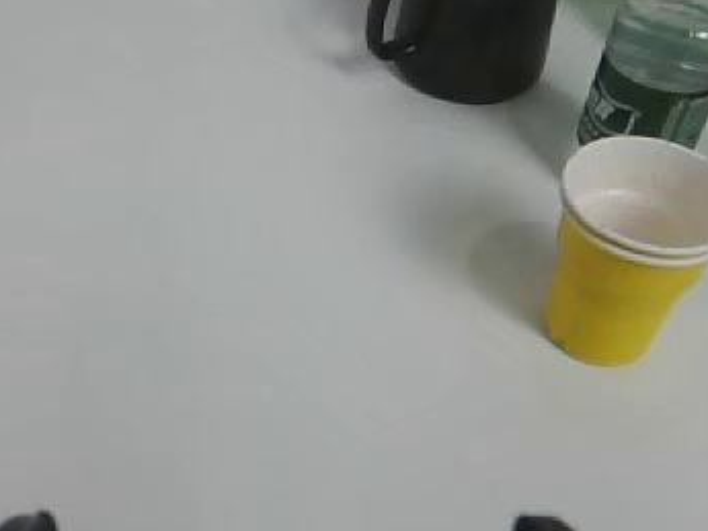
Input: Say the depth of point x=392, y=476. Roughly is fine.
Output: The camera is 41 centimetres from point x=392, y=476.
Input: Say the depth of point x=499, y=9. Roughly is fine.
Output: The camera is 57 centimetres from point x=499, y=9.
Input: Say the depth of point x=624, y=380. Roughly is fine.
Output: The camera is 46 centimetres from point x=624, y=380.
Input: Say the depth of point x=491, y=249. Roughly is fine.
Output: The camera is 52 centimetres from point x=491, y=249.
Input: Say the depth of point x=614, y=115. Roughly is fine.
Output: The camera is 52 centimetres from point x=614, y=115.
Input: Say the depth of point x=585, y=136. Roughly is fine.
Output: The camera is 54 centimetres from point x=585, y=136.
